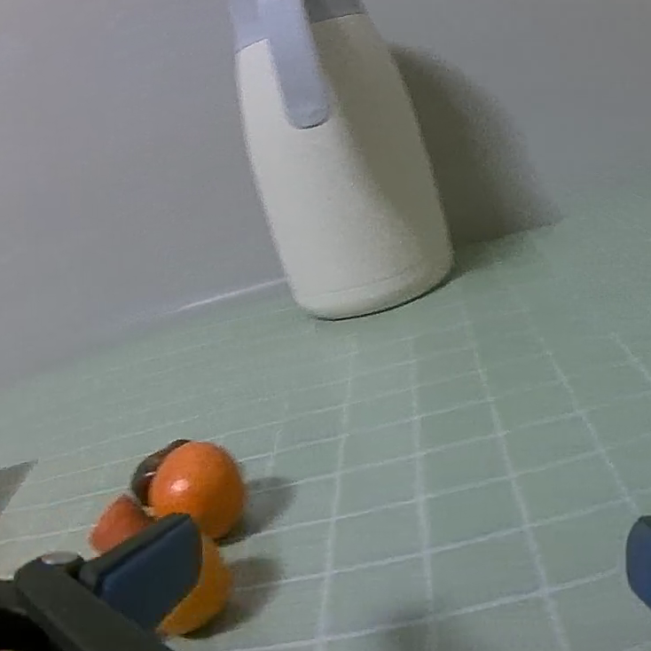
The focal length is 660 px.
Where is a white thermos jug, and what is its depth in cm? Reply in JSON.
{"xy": [341, 164], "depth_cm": 43.2}
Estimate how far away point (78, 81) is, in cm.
52.9
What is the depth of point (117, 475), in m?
0.35
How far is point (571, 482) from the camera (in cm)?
24.6
